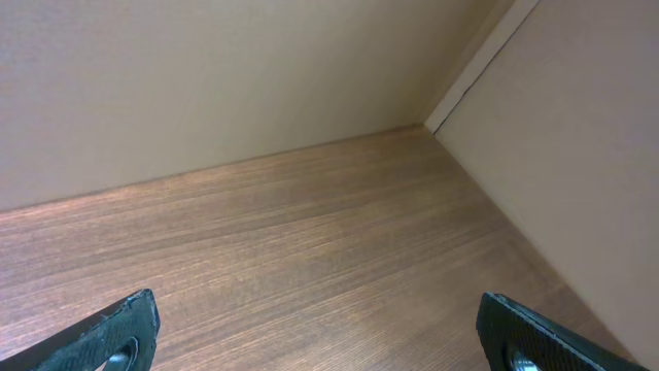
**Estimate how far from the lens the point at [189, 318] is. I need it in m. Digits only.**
0.369

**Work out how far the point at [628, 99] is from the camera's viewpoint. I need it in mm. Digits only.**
459

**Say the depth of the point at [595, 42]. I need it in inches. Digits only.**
18.8

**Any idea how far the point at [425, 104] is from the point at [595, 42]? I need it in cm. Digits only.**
27.5

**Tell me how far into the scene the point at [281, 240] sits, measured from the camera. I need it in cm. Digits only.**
46.0

